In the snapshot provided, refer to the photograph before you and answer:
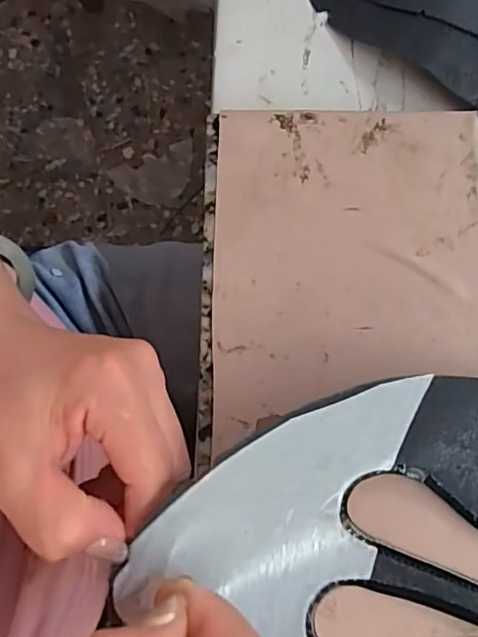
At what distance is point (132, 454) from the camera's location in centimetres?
21.4

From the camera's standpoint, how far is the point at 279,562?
249 mm

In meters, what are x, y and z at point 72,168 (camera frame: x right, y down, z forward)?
(-0.311, -0.296, 1.144)

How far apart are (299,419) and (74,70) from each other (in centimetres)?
116.9

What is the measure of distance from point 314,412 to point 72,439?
92 millimetres

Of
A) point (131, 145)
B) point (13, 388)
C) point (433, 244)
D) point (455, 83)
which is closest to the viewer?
point (13, 388)

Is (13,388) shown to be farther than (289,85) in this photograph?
No

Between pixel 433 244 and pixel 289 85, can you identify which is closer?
pixel 433 244

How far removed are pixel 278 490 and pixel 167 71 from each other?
1.105 meters

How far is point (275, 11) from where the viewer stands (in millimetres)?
355

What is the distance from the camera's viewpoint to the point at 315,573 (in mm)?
255

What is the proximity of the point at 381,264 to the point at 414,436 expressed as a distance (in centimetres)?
9.1

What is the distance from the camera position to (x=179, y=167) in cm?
112.2

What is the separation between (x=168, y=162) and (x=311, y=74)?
81.2 centimetres

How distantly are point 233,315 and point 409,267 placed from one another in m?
0.096

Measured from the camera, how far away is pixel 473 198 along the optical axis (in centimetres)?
28.7

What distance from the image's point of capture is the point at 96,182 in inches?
44.97

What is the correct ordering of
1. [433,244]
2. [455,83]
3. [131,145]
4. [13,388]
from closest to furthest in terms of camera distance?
[13,388] → [433,244] → [455,83] → [131,145]

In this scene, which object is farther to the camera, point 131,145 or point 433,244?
point 131,145

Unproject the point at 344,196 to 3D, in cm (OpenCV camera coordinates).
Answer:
(6.0, -6.7, 29.7)

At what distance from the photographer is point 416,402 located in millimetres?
242

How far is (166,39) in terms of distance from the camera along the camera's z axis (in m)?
1.199

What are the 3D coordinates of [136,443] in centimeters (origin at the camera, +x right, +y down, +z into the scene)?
(-3.5, 4.5, 21.4)
